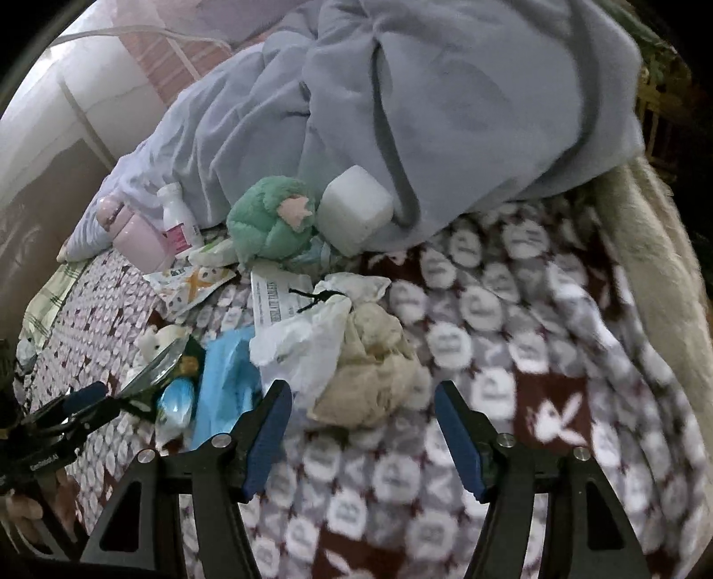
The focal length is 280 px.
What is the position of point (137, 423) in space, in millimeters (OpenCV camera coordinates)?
(-237, 116, 207)

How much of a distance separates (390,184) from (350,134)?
0.044 m

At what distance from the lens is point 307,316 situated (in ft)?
0.501

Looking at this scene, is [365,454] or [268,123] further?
[268,123]

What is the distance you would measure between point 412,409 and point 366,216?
0.114 meters

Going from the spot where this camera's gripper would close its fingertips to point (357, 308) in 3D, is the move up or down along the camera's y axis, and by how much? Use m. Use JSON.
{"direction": "up", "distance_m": 0.040}

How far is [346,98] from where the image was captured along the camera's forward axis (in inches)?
5.46

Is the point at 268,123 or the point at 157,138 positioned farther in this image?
the point at 157,138

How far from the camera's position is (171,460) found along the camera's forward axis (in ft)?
0.207

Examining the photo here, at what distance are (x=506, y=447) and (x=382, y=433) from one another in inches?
3.44

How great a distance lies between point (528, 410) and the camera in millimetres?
121

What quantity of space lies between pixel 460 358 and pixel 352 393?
0.214ft

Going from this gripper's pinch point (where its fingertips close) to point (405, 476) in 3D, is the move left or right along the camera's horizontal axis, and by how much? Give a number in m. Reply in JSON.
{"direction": "right", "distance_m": 0.024}

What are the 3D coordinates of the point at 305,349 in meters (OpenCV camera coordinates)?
(-0.027, 0.017, 0.136)

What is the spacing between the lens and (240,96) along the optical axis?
168 millimetres

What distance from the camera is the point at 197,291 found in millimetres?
255

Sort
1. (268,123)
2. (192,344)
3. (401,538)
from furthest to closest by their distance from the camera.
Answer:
(192,344)
(268,123)
(401,538)

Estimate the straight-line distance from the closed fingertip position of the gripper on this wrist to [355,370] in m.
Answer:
0.010

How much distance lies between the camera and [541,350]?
0.436 feet

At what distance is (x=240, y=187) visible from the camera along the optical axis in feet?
0.676

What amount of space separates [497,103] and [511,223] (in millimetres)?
87

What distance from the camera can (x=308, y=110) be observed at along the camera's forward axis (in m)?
0.159

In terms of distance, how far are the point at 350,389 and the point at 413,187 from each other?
0.124 m

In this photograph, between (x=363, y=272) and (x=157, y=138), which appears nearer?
(x=363, y=272)

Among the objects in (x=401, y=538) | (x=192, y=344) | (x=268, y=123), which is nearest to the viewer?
(x=401, y=538)

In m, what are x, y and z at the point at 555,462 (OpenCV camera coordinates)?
(0.063, 0.047, 0.062)

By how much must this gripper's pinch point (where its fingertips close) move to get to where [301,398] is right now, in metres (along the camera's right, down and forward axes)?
(-0.030, 0.006, 0.006)
